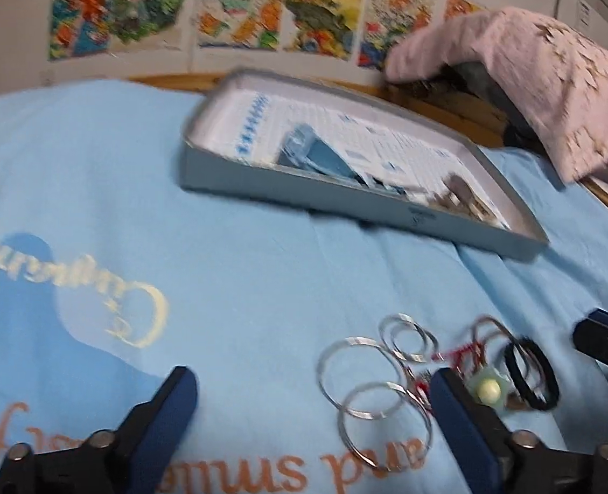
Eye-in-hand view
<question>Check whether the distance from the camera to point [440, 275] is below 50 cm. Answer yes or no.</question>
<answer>yes</answer>
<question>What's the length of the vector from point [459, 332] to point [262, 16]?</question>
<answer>about 109.4 cm</answer>
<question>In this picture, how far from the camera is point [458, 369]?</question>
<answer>about 15.8 cm</answer>
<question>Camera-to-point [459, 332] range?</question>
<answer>about 18.4 cm</answer>
